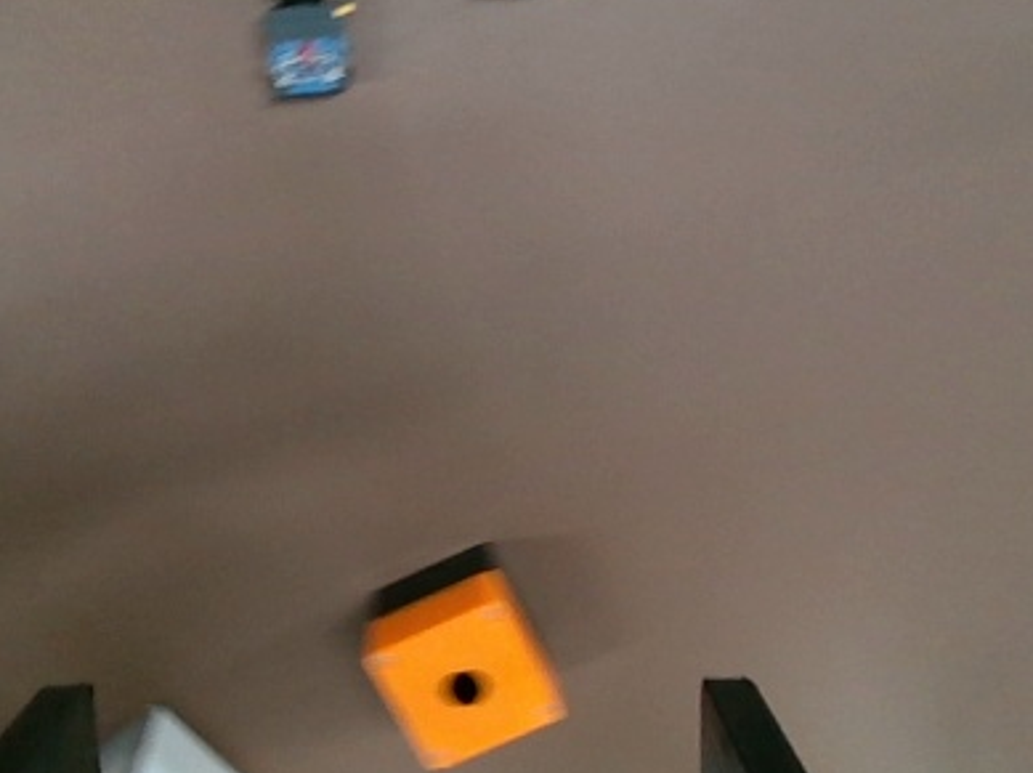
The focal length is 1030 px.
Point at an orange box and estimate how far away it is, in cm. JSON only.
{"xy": [452, 654], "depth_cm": 51.4}
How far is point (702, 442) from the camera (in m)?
0.556
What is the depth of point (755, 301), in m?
0.535
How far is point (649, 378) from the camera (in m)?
0.545
